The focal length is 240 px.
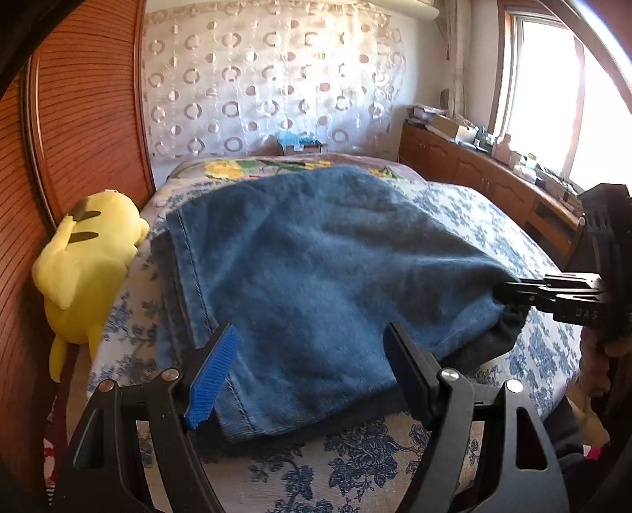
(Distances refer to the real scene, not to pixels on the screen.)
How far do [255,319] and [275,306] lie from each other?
0.65 inches

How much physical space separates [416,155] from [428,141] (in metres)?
0.192

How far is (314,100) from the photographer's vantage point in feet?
5.543

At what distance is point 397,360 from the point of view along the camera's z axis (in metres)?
0.089

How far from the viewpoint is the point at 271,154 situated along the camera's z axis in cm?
190.4

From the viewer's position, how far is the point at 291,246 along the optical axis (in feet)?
0.642

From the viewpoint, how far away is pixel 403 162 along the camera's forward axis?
203.4cm

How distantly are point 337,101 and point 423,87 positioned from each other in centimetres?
89.0

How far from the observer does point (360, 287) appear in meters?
0.175

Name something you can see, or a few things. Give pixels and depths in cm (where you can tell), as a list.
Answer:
- yellow plush toy [87, 268]
- wooden wardrobe [79, 117]
- cluttered wooden cabinet [493, 177]: 116.5 cm
- blue denim pants [316, 268]: 18.3 cm
- floral bedspread [355, 465]: 10.5 cm
- patterned curtain [276, 79]: 150.6 cm

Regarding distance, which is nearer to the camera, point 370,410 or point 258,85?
point 370,410

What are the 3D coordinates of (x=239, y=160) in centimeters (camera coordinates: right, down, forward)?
(-38.0, -56.7, 121.1)

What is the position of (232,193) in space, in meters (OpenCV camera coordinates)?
(-0.074, -0.070, 0.224)

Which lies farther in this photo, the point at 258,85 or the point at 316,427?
the point at 258,85

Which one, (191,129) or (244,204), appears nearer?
(244,204)

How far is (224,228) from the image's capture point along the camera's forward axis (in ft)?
0.667

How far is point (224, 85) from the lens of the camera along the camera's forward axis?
143.7cm

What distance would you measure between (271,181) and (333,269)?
0.400 feet
